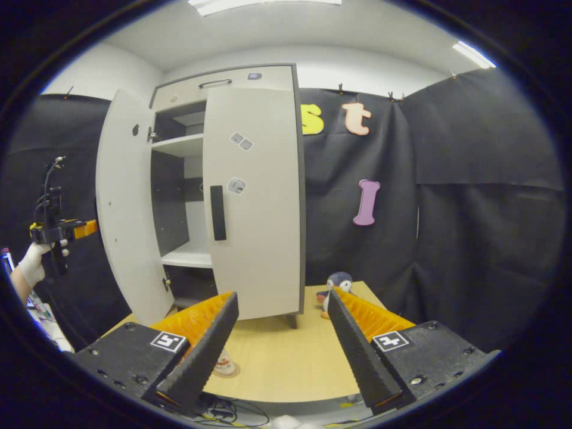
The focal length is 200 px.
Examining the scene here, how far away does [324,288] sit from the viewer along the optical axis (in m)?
1.060

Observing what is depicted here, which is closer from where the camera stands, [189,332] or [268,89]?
[189,332]

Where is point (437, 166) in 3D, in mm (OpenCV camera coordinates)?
(883, -320, 809)

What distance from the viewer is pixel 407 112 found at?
0.906 metres

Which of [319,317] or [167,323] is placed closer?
[167,323]

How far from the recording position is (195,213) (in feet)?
2.619

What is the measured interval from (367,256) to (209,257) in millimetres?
938

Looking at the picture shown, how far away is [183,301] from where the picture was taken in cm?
60.2

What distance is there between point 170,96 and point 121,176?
0.356 metres

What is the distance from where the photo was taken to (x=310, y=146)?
1.028 m

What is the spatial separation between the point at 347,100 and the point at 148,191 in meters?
1.223

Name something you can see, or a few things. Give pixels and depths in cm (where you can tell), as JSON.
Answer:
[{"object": "coaster", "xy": [226, 374]}, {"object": "cabinet", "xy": [232, 80], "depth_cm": 45.4}, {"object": "worktop", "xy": [279, 363], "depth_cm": 47.9}]

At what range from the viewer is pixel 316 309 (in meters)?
0.842

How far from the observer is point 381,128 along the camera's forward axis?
3.235ft

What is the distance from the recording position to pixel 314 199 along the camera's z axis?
107.3 centimetres

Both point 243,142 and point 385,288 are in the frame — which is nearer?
point 243,142

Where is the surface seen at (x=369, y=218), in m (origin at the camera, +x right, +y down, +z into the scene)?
(0.501, 0.029, 1.075)

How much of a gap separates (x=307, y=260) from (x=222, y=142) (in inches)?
35.86
